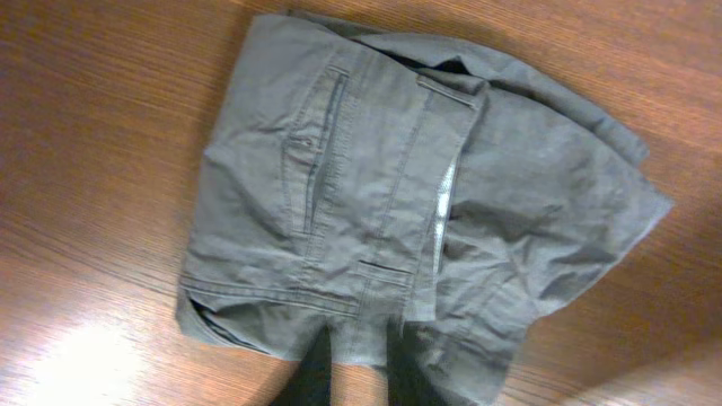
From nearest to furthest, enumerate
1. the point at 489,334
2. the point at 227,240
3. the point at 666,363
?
the point at 227,240, the point at 489,334, the point at 666,363

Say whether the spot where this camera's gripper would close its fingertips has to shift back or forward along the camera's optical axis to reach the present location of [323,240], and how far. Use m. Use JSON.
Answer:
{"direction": "forward", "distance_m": 0.200}

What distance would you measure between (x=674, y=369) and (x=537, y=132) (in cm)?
26.1

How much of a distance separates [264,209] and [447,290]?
0.544 feet

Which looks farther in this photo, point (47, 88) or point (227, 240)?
point (47, 88)

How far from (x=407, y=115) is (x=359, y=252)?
11.5 cm

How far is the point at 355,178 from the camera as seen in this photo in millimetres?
294

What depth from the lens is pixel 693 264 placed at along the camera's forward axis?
32.5 cm

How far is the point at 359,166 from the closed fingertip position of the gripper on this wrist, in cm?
20.5

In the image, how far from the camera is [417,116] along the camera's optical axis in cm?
27.6

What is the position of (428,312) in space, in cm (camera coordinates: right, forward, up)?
(5.6, 31.1, -9.3)

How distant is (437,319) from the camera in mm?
318

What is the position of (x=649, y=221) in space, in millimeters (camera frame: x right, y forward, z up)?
(227, 287, -14)

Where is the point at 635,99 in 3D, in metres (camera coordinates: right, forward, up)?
(0.236, 0.313, 0.090)

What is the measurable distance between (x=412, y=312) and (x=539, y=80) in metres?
0.220

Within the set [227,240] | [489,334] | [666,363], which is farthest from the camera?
[666,363]

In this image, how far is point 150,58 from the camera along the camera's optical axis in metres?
0.320

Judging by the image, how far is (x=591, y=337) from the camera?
13.16 inches

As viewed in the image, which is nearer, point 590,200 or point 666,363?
point 590,200

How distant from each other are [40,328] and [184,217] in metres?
0.180

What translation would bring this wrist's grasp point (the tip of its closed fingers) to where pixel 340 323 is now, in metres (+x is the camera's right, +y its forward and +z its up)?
(-0.018, 0.210, -0.066)

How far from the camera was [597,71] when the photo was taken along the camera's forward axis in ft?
1.024

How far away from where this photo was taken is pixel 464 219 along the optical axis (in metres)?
0.307

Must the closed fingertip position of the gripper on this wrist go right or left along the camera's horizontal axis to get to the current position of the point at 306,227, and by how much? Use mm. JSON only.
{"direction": "left", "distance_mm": 44}

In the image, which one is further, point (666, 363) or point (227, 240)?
point (666, 363)

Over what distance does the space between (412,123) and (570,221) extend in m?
0.150

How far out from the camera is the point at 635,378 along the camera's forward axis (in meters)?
0.337
